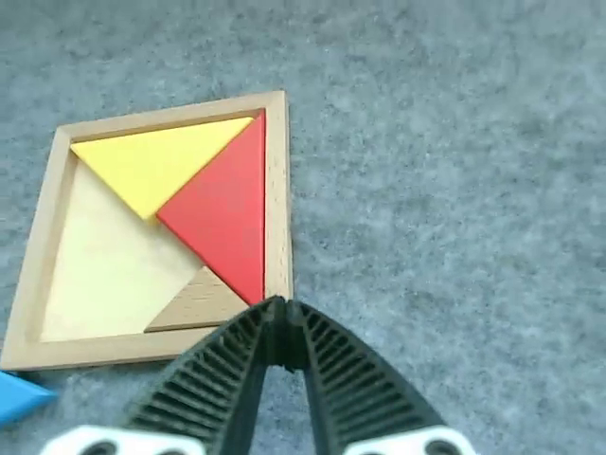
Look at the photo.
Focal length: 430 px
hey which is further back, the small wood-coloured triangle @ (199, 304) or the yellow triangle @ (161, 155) the yellow triangle
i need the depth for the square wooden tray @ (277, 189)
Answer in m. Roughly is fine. 0.18 m
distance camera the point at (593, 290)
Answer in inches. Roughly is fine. 6 in
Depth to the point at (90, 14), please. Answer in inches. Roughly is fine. 10 in
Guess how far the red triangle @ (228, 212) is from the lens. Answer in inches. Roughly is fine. 7 in
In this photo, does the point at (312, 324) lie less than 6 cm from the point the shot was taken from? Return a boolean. false
